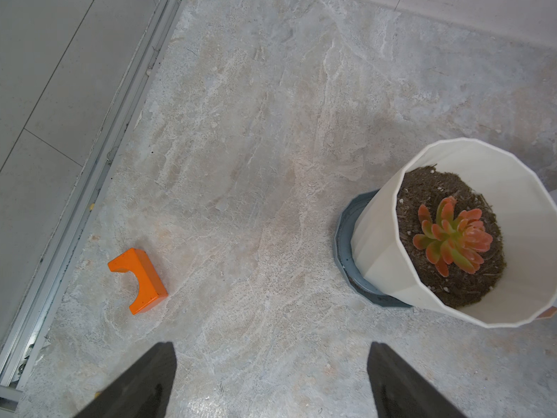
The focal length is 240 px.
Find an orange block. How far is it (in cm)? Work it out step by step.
Pixel: (133, 261)
Edge pixels: (123, 253), (152, 307)
Size in pixels = √((152 − 123)² + (307 − 253)²) = 61 px
Real size ≈ 6.4 cm
Depth = focal length × real size / size in pixels = 240 × 6.4 / 61 = 25.2 cm
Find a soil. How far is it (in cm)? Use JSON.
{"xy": [461, 289], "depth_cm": 21.1}
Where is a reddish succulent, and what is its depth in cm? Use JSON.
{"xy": [452, 241], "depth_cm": 20.5}
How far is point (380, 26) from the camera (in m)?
0.389
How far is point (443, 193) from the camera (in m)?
0.227
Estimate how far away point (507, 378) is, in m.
0.277
